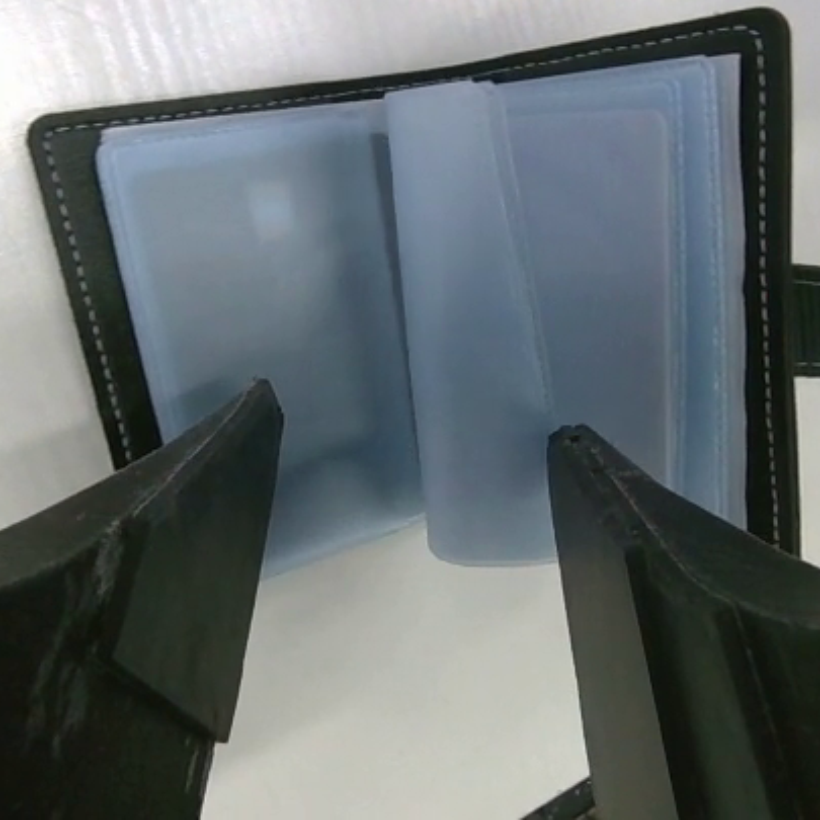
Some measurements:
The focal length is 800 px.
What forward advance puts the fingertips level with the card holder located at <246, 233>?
Approximately 0.036m.

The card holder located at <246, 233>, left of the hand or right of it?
Left, I think.

